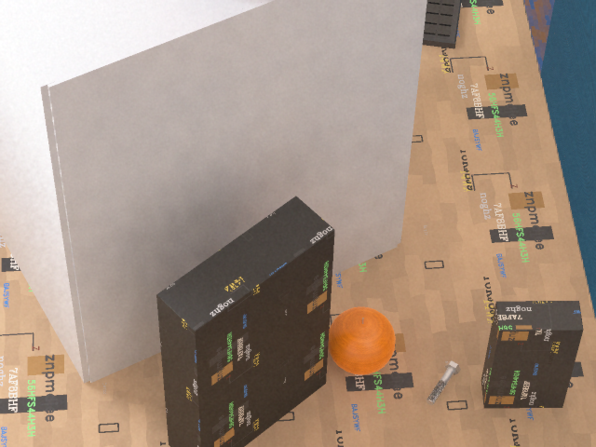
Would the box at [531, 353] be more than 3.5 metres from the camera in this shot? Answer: No.
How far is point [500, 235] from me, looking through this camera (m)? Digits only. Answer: 2.17
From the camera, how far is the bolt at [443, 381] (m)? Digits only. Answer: 2.03
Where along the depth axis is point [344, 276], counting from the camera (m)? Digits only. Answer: 2.13
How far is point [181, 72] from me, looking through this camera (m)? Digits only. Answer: 1.70
